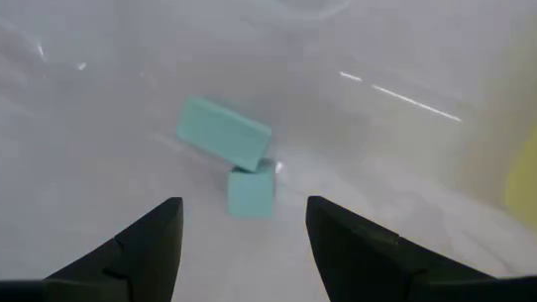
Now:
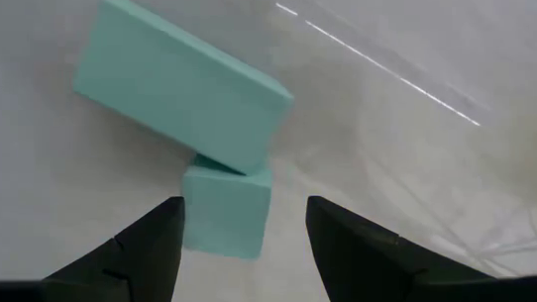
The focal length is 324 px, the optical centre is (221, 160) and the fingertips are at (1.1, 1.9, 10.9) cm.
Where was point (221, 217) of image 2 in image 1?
[245, 196]
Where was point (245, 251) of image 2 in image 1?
[259, 215]
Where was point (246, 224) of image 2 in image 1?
[258, 200]
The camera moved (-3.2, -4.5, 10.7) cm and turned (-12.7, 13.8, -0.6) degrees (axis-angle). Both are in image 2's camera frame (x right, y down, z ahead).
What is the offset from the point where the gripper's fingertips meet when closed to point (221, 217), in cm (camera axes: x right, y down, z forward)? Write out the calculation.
Same point in image 1: (245, 196)
Lens distortion: small
With the camera's turn undone = (245, 196) rotated by (12.7, -13.8, 0.6) degrees = (166, 123)
Parallax in y = 123 - 217 = -94 px
Pixels from centre = 123 - 160 = -37 px
Depth = (focal length * move down - pixels from centre * move ahead) / parallax = (324 * (-4.5) - (-37) * 10.7) / (-94) = (-1458 - (-395.9)) / (-94) = -1062.1 / (-94) = 11.3 cm
Right of the camera = (x - centre x) * depth / focal length = (221 - 221) * 11.3 / 324 = 0.0 cm
Down from the camera = (y - centre y) * depth / focal length = (217 - 160) * 11.3 / 324 = 2.0 cm
From the fingertips = (right, down, depth) - fingertips = (0.0, 2.0, 11.3) - (1.1, 1.9, 10.9) = (-1.1, 0.1, 0.4) cm
Between the fingers? yes
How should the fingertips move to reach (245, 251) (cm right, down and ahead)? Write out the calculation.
Same point in image 1: (259, 215)
Lens distortion: small
With the camera's turn undone = (259, 215) rotated by (12.7, -13.8, 0.6) degrees = (180, 142)
Parallax in y = 142 - 251 = -109 px
Pixels from centre = 142 - 160 = -18 px
Depth = (focal length * move down - pixels from centre * move ahead) / parallax = (324 * (-4.5) - (-18) * 10.7) / (-109) = (-1458 - (-192.6)) / (-109) = -1265.4 / (-109) = 11.6 cm
Right of the camera = (x - centre x) * depth / focal length = (245 - 221) * 11.6 / 324 = 0.9 cm
Down from the camera = (y - centre y) * depth / focal length = (251 - 160) * 11.6 / 324 = 3.3 cm
From the fingertips = (right, down, depth) - fingertips = (0.9, 3.3, 11.6) - (1.1, 1.9, 10.9) = (-0.2, 1.4, 0.7) cm
Between the fingers? maybe
